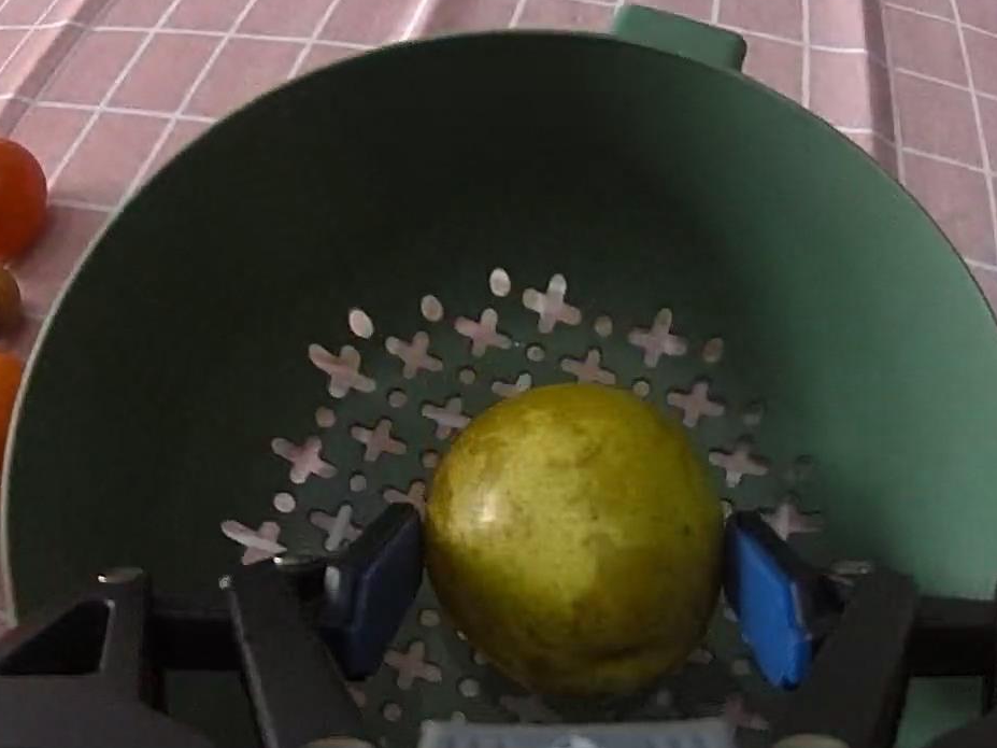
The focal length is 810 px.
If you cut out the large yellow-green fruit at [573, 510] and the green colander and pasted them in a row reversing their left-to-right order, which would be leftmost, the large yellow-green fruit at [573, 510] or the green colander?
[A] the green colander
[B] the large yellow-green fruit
B
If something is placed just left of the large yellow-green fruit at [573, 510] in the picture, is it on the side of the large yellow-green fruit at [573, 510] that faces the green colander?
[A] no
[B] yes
B
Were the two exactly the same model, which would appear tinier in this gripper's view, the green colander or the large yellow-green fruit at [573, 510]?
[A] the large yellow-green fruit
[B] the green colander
B
